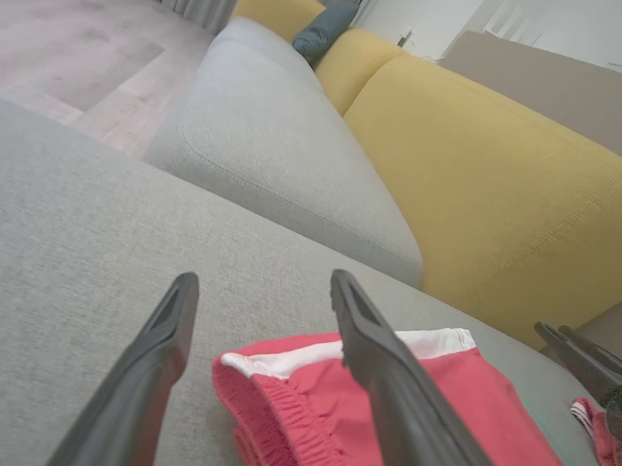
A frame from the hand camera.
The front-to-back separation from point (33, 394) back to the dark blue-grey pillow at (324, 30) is 2039 millimetres.
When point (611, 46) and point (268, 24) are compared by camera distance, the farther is point (268, 24).
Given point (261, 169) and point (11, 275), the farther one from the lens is point (261, 169).
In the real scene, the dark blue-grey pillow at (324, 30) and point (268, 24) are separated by 517 millimetres, point to point.
